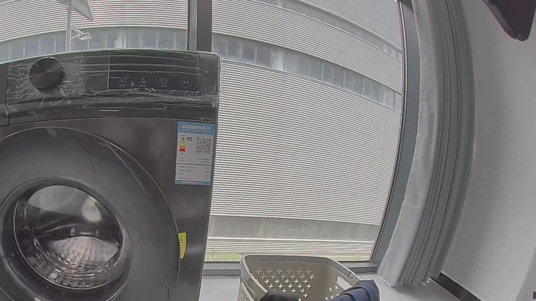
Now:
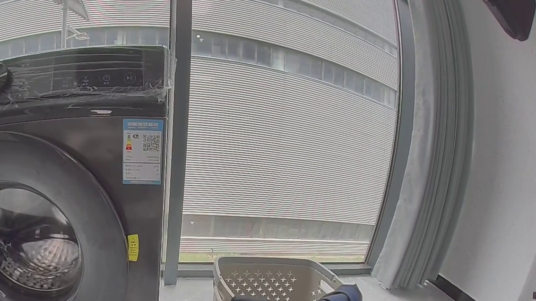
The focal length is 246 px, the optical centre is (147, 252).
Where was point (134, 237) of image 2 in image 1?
[182, 235]
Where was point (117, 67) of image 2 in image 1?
[173, 71]
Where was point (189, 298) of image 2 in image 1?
[207, 296]
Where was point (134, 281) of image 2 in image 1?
[178, 278]
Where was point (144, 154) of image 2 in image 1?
[196, 156]
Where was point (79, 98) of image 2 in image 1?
[136, 98]
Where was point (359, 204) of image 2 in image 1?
[362, 204]
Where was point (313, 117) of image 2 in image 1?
[323, 120]
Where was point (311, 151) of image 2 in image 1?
[321, 153]
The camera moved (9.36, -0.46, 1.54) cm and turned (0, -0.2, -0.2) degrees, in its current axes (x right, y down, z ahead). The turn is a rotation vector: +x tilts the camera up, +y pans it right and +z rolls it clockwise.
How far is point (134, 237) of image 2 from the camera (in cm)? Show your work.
In image 1: (182, 235)
Lens distortion: small
Corrected for the turn = (182, 235) rotated by (0, 0.2, 0.2) degrees = (183, 235)
Parallax in x = 183 − 134 = 49 px
Pixels from centre = 183 − 147 = 36 px
Depth = (focal length × move right − pixels from centre × move ahead) / parallax = (246 × 9.36 − 36 × 1.54) / 49 = (2302.56 − 55.44) / 49 = 2247.12 / 49 = 45.9 cm
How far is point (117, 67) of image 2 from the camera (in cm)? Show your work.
In image 1: (173, 71)
Lens distortion: too large to triangulate
Depth by eye ≈ 33.5 cm
